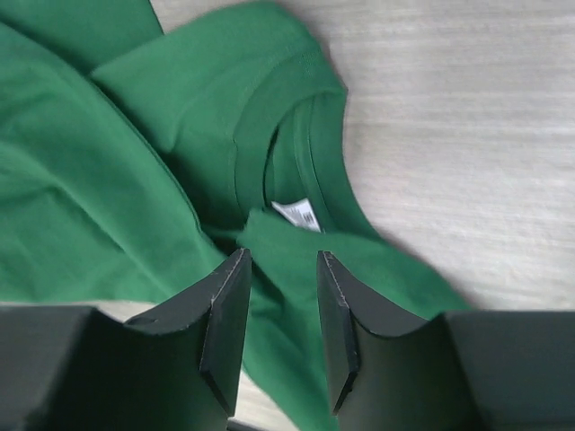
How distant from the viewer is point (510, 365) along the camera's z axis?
0.104ft

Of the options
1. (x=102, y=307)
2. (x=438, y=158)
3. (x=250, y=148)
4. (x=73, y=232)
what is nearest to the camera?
(x=438, y=158)

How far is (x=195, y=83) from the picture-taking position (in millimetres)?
242

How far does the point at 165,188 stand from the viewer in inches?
9.74

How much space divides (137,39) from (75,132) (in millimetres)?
88

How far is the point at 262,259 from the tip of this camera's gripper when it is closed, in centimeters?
8.7

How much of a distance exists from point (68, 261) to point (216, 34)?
0.739ft

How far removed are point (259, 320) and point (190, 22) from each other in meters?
0.200

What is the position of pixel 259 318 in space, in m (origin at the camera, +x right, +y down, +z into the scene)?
(-0.020, 0.070, 0.237)

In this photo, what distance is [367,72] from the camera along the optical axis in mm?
215

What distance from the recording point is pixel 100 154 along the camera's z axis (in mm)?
264

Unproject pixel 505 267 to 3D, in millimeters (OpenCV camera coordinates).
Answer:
(138, 33, 222)

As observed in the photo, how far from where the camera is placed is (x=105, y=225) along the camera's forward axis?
0.251 meters

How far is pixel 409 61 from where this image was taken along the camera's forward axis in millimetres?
206

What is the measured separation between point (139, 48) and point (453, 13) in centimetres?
20.2

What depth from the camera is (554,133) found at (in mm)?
194

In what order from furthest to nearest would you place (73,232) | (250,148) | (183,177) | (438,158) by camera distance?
1. (73,232)
2. (183,177)
3. (250,148)
4. (438,158)

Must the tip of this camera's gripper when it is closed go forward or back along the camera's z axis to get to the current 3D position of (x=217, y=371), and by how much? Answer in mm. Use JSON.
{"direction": "back", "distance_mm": 69}

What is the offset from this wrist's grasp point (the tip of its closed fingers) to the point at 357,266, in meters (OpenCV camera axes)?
(0.046, 0.015, 0.076)

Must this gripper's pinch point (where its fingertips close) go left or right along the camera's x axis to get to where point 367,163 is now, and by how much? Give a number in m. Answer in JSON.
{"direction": "right", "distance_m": 0.055}

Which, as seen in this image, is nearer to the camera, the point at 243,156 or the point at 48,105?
the point at 243,156

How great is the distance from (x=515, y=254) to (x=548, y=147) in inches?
2.62

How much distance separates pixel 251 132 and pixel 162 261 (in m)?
0.110

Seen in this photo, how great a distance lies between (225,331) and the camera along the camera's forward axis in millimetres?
89

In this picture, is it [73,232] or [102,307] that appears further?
[102,307]

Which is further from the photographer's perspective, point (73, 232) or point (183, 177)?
point (73, 232)

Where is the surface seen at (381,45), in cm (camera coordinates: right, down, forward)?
(5.5, -10.1, 20.8)
